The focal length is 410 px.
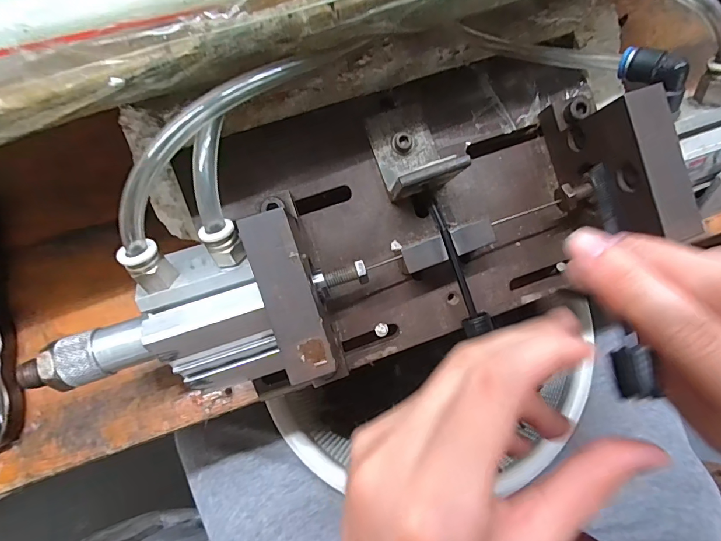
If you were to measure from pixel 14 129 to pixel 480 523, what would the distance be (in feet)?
0.67

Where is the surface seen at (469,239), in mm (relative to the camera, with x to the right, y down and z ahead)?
(58, -16, 206)

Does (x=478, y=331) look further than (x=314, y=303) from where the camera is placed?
Yes

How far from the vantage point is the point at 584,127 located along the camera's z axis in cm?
20.1

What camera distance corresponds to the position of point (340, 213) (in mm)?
235

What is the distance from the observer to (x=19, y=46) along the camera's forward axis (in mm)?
150

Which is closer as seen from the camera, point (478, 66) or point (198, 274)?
point (198, 274)

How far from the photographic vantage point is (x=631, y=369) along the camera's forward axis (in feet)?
0.41

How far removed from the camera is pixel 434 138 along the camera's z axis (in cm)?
23.6

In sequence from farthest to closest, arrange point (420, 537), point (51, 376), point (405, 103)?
point (405, 103) > point (51, 376) > point (420, 537)

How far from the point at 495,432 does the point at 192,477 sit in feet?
1.34

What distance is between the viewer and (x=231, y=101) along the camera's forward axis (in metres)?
0.17

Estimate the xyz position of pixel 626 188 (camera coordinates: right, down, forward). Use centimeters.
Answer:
(12.9, -4.0, 18.6)

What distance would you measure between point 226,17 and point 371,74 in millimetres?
114

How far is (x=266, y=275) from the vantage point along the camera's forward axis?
0.17 metres

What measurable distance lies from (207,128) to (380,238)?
107 millimetres

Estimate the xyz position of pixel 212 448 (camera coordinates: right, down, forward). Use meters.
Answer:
(-0.142, 0.175, 0.411)

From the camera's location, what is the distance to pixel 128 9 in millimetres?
150

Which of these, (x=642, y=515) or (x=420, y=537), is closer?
(x=420, y=537)

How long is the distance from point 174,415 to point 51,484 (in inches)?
35.85

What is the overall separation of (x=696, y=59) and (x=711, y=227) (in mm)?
151

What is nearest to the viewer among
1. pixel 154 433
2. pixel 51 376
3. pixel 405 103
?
pixel 51 376

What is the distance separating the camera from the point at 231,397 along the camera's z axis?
256 mm
